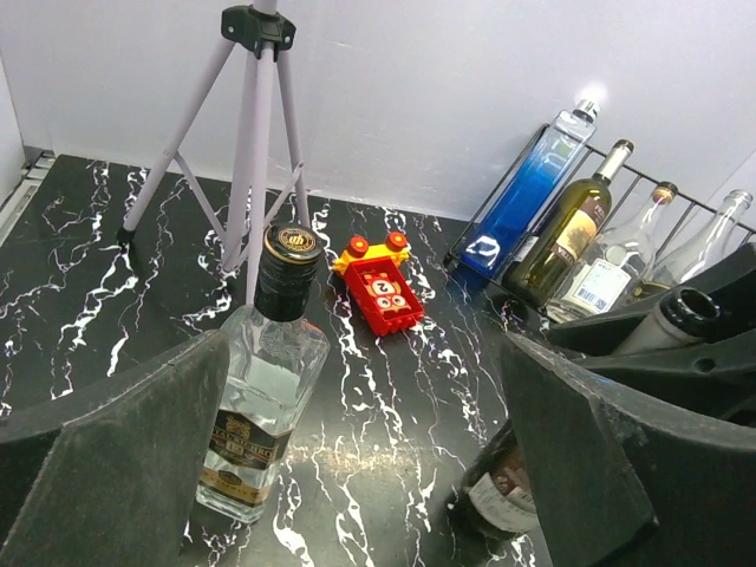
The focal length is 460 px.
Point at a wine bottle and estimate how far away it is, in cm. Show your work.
Location: (584, 203)
Endpoints: (522, 297), (628, 140)
Apparent size = √((628 − 522)² + (297 − 140)²) = 189 px
Real size ≈ 29.5 cm
Distance = focal length × real size ÷ apparent size = 460 × 29.5 ÷ 189 = 71.8 cm
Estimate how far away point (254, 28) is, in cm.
37.3
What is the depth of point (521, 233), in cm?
69.8
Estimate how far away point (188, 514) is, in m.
0.11
